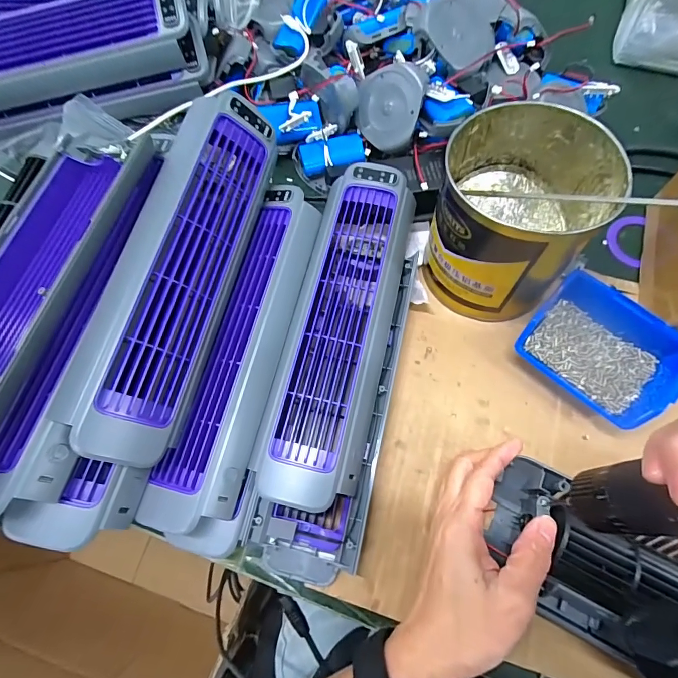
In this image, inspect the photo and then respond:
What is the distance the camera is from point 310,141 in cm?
42.1

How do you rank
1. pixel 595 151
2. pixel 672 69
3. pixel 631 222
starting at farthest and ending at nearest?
pixel 672 69 > pixel 631 222 > pixel 595 151

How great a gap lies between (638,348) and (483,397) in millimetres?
134

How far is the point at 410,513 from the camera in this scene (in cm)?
31.5

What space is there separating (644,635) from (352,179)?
14.47 inches

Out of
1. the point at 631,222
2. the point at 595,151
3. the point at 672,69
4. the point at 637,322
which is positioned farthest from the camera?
the point at 672,69

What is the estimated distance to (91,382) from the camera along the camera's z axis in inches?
9.92

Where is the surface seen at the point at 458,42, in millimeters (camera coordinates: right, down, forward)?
(121, -300, 400)

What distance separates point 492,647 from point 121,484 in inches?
9.91

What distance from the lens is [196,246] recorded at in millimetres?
301

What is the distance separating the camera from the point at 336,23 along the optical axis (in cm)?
40.4

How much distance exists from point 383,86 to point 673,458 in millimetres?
393

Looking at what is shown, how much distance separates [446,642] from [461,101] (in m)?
0.444

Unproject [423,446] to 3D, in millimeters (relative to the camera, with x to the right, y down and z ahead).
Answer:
(71, 90, 331)

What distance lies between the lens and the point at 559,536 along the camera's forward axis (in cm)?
25.3

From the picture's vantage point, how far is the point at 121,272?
0.280 meters

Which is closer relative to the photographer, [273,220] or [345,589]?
[345,589]

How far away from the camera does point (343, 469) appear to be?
0.935 ft

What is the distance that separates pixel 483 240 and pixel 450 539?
212 millimetres

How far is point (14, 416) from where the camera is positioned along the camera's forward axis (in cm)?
24.7

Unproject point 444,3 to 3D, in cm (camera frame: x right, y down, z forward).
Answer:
(10.6, -33.7, 39.7)

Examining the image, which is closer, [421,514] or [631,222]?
[421,514]

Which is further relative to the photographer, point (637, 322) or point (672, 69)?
point (672, 69)
